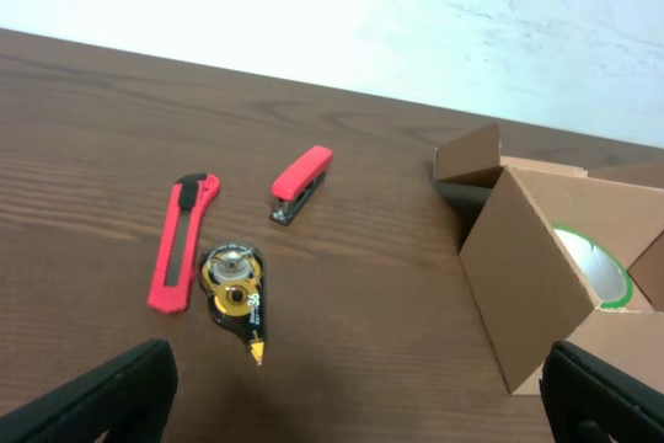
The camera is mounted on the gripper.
Q1. Distance, please: fingertips to the red cutter at (196, 190). [cm]
A1. 28.9 centimeters.

